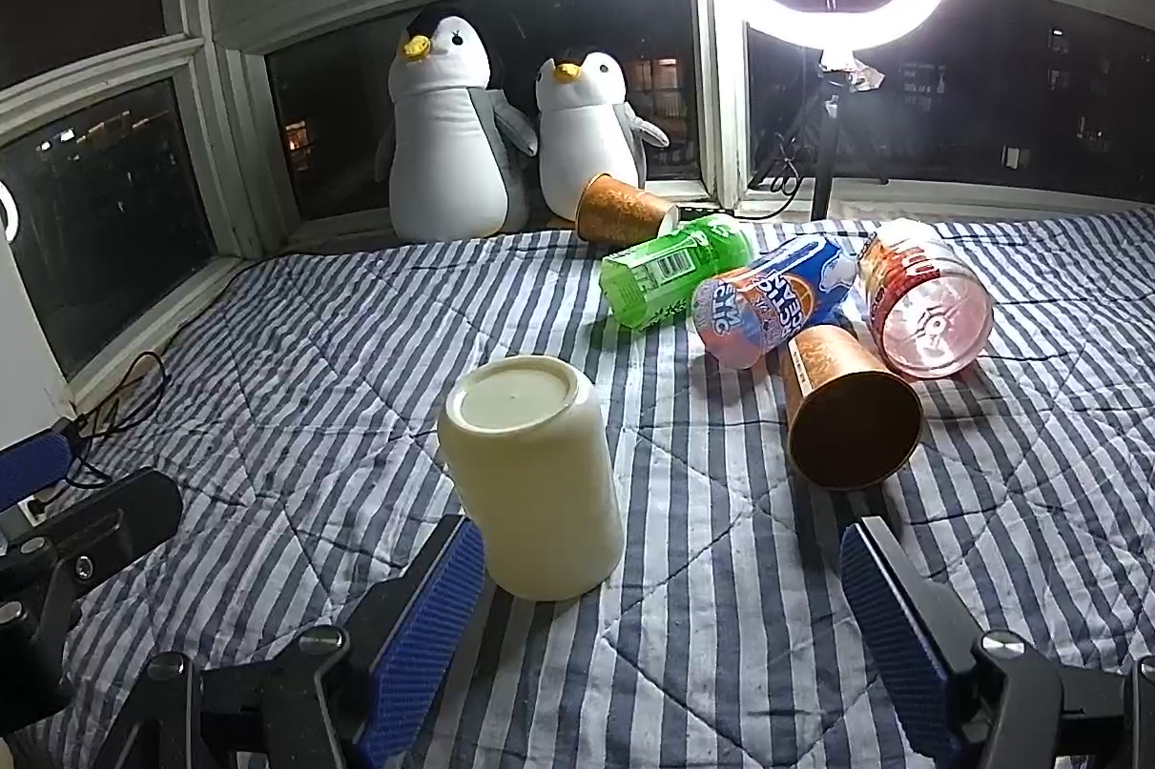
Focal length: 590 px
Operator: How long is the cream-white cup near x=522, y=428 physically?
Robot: Around 4.6 in.
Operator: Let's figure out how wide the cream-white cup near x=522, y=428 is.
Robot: Around 2.7 in.
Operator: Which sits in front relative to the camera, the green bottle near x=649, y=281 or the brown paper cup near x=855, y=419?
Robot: The brown paper cup.
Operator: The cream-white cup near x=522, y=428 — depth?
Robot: Around 8.9 in.
